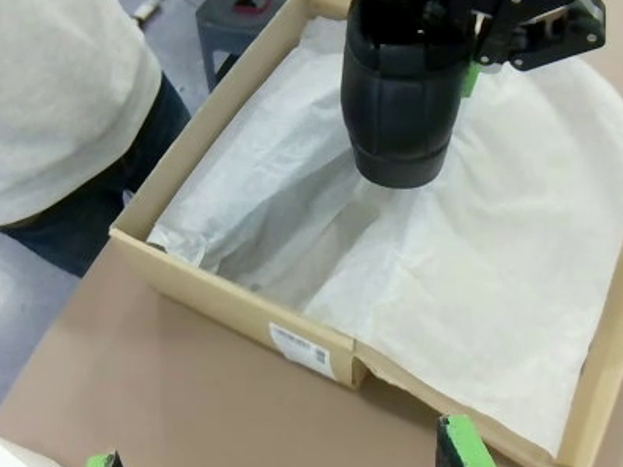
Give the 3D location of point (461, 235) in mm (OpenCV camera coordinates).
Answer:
(108, 1, 401)

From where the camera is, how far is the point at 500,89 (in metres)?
0.44

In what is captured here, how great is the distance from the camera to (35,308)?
1517 millimetres

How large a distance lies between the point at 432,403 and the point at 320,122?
0.25m

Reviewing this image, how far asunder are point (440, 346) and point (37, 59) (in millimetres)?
476

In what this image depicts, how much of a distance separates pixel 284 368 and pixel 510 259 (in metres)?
0.21

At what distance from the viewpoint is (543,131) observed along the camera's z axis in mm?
447

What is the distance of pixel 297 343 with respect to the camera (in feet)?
1.36

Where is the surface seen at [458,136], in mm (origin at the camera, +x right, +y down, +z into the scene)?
(110, -74, 417)

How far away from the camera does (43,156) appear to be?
0.60 meters

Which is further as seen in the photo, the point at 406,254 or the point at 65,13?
the point at 65,13

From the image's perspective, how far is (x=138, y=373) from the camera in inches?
18.97

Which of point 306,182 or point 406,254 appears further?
point 306,182

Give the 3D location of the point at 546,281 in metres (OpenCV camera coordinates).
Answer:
(0.189, 0.036, 0.430)

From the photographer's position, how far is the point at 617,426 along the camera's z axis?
0.43m

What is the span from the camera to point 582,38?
0.25 meters

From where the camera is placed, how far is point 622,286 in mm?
465

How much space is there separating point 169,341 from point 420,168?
0.934ft

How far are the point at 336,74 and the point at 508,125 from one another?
155mm

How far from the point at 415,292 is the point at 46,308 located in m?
1.42

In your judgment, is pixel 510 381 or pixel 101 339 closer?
pixel 510 381
